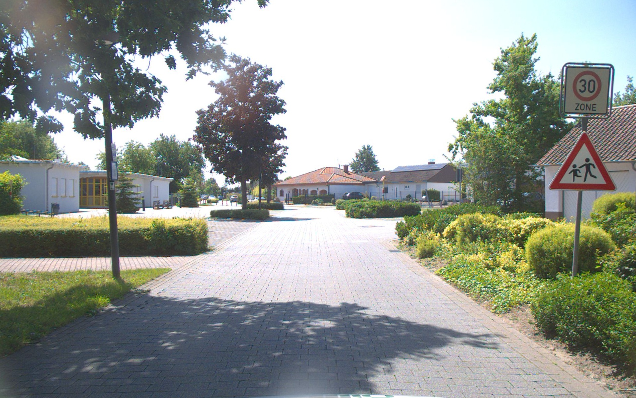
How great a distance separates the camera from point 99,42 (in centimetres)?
816

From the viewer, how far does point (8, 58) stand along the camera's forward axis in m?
7.56

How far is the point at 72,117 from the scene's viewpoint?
803cm

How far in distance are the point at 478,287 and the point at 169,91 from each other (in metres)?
5.47

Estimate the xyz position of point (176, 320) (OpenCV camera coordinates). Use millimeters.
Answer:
(-1858, 1497, 6747)

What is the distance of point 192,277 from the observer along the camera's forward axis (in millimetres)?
10356

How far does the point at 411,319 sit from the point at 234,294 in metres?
3.07

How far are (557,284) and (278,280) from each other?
519 centimetres

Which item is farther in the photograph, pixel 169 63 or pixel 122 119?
pixel 122 119

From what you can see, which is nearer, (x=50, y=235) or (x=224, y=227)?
(x=50, y=235)

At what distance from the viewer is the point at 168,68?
7173mm

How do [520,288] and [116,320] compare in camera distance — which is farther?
[520,288]

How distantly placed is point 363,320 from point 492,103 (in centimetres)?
2629

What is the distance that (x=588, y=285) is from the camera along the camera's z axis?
206 inches

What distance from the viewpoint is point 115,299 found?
8071mm

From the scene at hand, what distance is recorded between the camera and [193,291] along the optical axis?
8.87 metres

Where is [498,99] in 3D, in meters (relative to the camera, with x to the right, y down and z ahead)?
(10.26, -5.37, 31.30)

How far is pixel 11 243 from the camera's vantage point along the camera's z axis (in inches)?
499

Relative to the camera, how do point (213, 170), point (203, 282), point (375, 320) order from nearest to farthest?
1. point (375, 320)
2. point (203, 282)
3. point (213, 170)

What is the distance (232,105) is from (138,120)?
26.7 metres

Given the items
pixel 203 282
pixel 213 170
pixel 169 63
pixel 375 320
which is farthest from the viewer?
pixel 213 170

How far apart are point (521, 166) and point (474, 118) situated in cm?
393

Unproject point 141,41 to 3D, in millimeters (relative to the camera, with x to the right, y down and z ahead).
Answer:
(-2237, -1806, 6603)
